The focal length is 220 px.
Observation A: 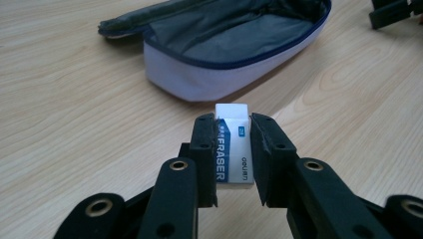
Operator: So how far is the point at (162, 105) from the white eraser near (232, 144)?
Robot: 10.5 cm
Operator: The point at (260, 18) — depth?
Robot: 29.8 cm
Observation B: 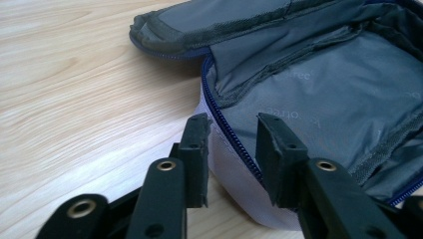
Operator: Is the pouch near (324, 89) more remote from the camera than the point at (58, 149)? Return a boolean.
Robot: true
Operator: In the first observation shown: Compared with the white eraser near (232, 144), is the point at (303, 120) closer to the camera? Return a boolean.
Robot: false
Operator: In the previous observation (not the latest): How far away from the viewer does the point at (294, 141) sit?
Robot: 17.2 cm
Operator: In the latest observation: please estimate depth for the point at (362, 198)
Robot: 5.5 cm
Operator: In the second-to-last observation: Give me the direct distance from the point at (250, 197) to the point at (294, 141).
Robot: 6.1 cm
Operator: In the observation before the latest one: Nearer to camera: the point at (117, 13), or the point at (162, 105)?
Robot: the point at (162, 105)
